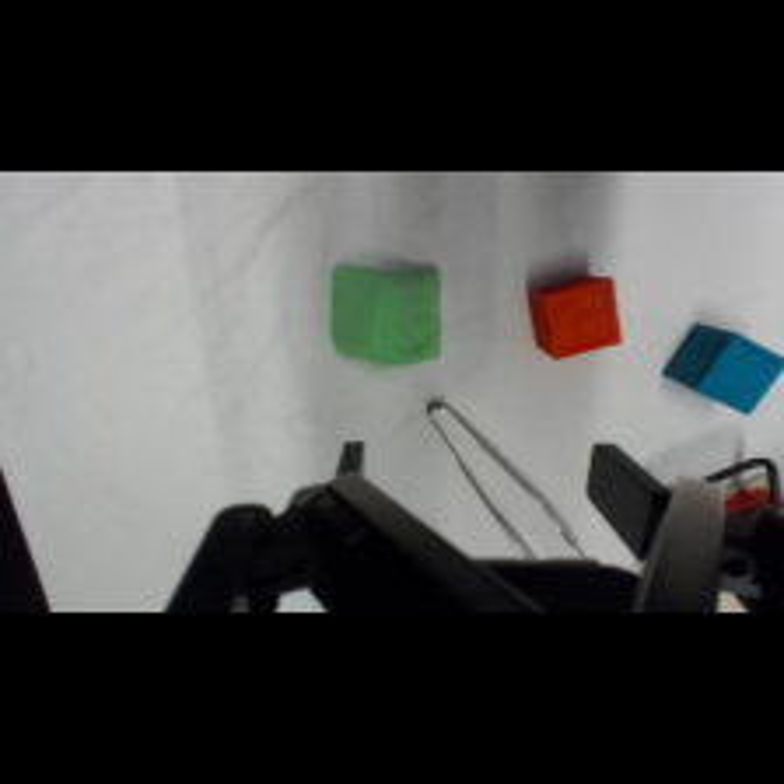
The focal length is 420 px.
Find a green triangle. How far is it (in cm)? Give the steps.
Location: (386, 313)
Opposite edges: (330, 311), (439, 311)
Span in the image = 439 − 330 = 109 px
Real span ≈ 9.9 cm
Distance = focal length × real span / span in the image = 420 × 9.9 / 109 = 38.1 cm
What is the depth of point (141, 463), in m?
0.447
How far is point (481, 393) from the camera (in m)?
0.426
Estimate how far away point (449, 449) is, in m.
0.443
